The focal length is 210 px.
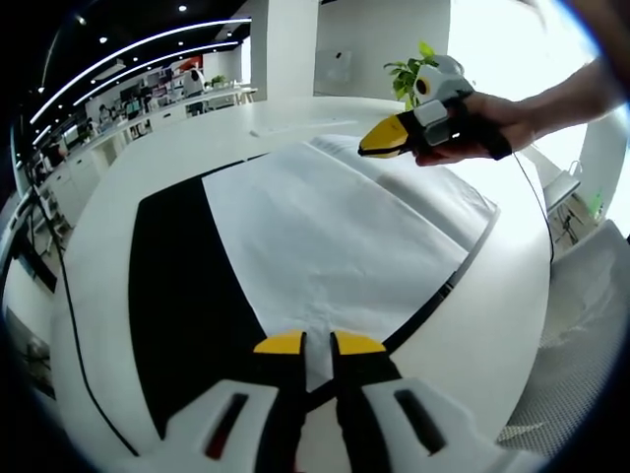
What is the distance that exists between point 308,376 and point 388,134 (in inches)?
8.38

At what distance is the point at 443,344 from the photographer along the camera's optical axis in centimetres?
11.6

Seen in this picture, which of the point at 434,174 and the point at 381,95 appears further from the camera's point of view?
the point at 381,95

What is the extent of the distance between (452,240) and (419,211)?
0.05 meters

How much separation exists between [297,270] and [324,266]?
0.069 ft

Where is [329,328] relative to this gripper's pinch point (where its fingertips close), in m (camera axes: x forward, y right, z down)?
(0.010, 0.004, 0.001)

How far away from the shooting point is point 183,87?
2.75m

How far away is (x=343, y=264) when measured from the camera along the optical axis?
0.16m

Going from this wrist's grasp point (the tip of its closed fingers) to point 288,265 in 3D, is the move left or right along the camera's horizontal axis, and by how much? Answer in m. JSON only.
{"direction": "left", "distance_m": 0.026}

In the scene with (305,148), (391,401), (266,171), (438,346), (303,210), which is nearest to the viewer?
(391,401)

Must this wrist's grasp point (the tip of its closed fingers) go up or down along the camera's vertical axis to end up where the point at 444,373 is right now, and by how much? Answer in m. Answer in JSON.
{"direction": "down", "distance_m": 0.036}

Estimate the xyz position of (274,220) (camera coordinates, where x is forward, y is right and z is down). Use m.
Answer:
(0.199, -0.042, -0.016)

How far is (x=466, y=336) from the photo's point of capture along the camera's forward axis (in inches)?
4.62

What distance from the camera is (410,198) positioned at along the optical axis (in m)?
0.23

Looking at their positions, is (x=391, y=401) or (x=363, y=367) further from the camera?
(x=363, y=367)

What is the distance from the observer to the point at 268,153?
0.33m

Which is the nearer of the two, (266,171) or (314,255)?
(314,255)

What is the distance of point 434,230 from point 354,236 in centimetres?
8.7

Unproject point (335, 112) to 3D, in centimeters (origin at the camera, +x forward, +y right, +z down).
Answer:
(60.8, 5.9, -41.4)

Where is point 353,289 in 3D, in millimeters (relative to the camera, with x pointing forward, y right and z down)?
(147, 26, 39)

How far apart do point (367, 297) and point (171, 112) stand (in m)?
2.36

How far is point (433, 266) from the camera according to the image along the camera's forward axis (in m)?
0.16

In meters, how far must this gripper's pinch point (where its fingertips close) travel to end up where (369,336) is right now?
0.03

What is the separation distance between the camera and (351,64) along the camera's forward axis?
2297mm

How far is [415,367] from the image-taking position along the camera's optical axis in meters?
0.11

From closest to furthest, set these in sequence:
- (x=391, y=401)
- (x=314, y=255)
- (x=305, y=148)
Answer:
(x=391, y=401) → (x=314, y=255) → (x=305, y=148)

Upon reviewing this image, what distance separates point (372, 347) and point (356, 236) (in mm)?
111
